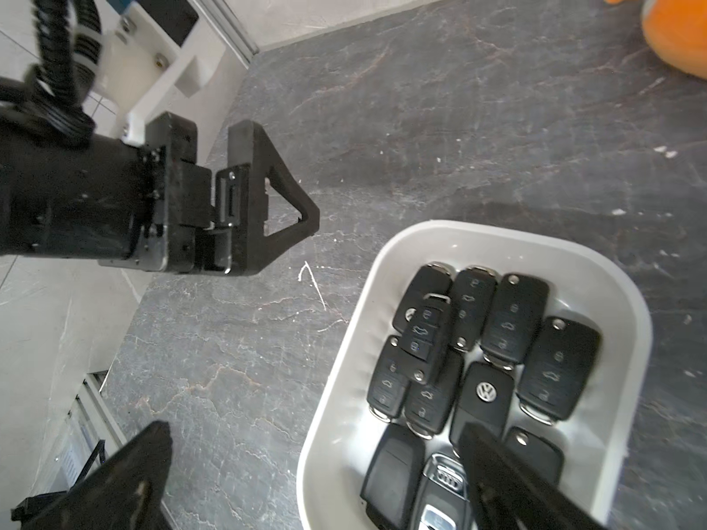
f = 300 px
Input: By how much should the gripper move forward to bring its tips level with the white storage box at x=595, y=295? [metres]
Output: 0.100
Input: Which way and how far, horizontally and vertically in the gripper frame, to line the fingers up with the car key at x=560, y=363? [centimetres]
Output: 16.4 right / 5.9 down
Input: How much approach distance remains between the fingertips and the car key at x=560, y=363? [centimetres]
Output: 9.2
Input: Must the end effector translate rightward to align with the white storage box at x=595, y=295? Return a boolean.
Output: True
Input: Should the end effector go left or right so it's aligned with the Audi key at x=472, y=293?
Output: right
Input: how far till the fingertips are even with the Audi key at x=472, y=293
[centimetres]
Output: 15.0
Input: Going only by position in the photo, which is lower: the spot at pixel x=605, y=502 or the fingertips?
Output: The spot at pixel x=605, y=502
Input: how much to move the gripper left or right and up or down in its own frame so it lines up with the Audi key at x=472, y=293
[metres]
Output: 0.126 right / 0.042 down
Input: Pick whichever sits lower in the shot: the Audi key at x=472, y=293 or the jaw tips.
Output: The jaw tips
